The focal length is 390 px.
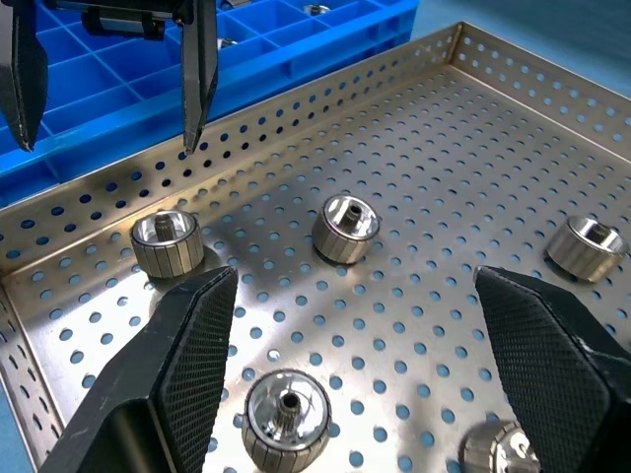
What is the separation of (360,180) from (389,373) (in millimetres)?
132

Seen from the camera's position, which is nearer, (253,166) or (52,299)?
(52,299)

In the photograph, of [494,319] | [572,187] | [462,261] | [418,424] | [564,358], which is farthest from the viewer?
[572,187]

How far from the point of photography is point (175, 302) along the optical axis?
0.253ft

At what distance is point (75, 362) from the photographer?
0.180 metres

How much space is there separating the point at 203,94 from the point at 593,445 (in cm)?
17.0

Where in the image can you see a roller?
[315,9]

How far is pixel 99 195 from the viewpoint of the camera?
0.211m

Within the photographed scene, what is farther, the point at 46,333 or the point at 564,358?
the point at 46,333

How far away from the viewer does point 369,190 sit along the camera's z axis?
0.860 feet

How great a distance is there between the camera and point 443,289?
21.9 cm

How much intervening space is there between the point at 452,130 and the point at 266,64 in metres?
0.157

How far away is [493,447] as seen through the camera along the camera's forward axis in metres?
0.159

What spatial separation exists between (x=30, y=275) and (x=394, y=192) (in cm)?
21.9

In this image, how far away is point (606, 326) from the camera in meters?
0.215

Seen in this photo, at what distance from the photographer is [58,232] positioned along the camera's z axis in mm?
207

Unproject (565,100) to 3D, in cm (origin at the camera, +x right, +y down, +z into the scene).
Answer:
(21.0, -11.5, 32.0)

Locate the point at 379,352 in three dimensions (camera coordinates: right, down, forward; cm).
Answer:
(3.3, 5.7, 19.3)
